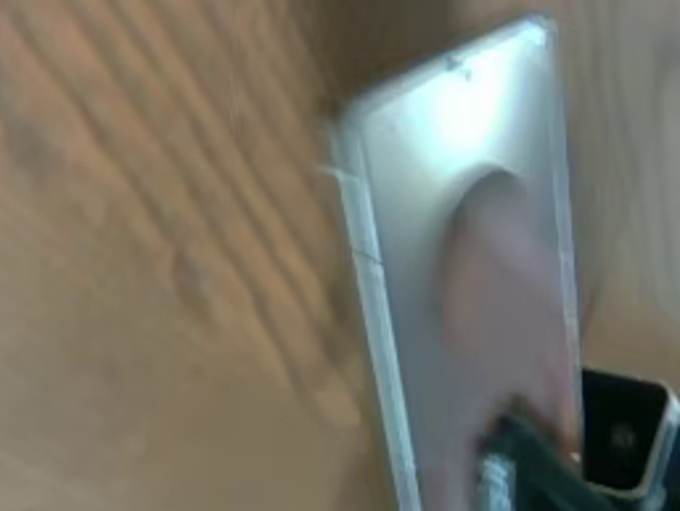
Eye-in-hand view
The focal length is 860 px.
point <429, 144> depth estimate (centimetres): 19
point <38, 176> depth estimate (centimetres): 24
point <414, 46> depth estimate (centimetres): 32
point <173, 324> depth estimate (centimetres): 30
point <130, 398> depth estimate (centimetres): 31
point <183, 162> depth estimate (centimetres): 27
